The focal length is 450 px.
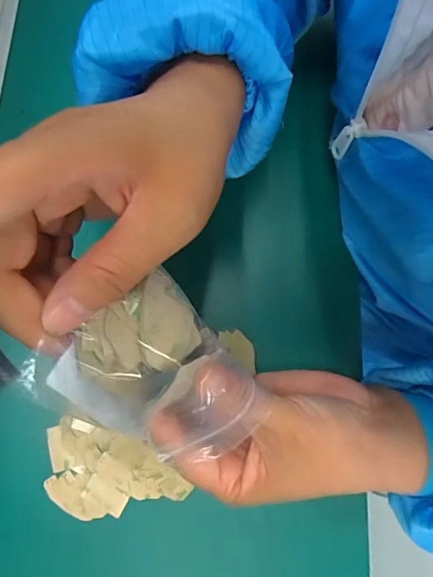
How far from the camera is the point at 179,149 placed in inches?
6.21

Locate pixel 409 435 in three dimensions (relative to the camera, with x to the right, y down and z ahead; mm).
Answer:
(103, 79, 252)

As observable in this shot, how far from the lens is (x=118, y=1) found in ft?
0.611

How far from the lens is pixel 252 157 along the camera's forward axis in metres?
0.237

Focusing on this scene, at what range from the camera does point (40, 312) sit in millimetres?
155

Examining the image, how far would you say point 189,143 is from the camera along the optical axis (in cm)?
16.1

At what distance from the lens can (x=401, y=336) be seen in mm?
358

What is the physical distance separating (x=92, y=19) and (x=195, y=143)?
0.085 meters

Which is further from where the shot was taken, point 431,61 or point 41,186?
point 431,61

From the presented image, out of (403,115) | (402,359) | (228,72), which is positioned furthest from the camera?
(402,359)

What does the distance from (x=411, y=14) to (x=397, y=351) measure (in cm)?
26.5

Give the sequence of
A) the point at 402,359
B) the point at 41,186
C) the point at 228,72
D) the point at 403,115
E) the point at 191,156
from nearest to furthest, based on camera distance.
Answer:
the point at 41,186
the point at 191,156
the point at 228,72
the point at 403,115
the point at 402,359

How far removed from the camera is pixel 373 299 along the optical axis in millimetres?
353

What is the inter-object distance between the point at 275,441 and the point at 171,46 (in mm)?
186

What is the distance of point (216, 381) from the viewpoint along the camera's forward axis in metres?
0.202

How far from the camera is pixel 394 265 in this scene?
284 mm

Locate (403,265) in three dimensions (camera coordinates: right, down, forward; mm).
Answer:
(107, -14, 263)

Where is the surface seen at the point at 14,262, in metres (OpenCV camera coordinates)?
(-0.069, -0.009, 0.147)

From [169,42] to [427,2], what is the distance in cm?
10.1

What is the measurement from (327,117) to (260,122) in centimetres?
19.0

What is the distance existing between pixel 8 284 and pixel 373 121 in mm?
205

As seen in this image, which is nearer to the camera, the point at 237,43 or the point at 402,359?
the point at 237,43

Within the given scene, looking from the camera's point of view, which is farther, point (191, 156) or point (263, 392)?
point (263, 392)
